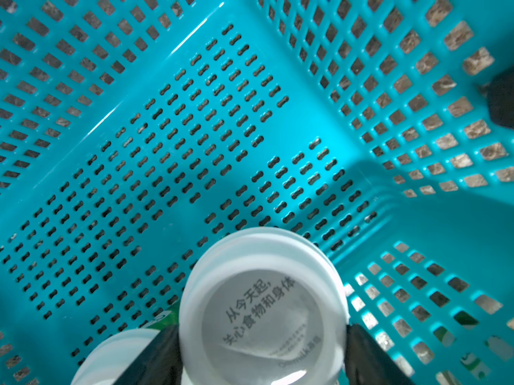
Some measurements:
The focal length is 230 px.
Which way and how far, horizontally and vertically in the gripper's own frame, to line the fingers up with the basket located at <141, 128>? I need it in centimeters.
9.2 to the left / 5.5 up
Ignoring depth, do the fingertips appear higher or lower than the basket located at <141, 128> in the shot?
lower
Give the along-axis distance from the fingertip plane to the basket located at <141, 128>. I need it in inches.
4.7
